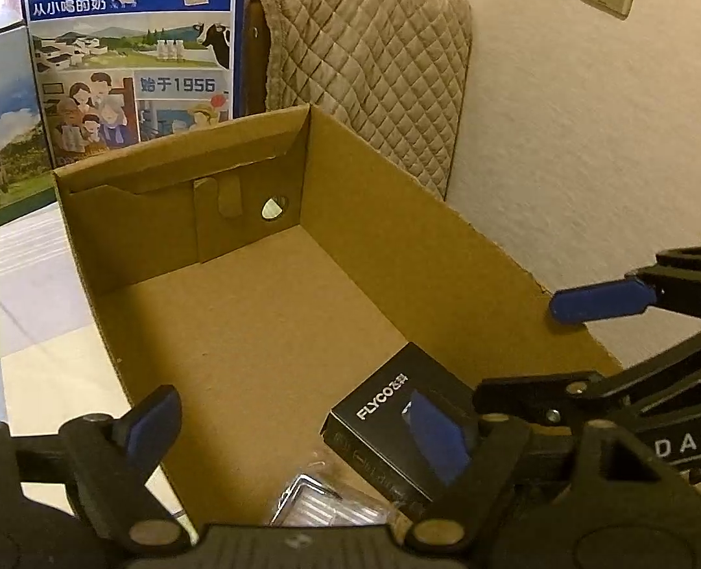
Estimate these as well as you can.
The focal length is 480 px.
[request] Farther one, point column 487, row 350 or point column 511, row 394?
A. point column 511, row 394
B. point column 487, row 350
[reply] B.
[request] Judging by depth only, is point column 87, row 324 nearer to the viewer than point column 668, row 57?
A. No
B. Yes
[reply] B.
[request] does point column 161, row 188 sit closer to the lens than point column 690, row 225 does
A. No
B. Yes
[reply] B.
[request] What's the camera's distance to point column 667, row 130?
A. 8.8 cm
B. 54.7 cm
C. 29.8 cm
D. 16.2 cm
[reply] B.
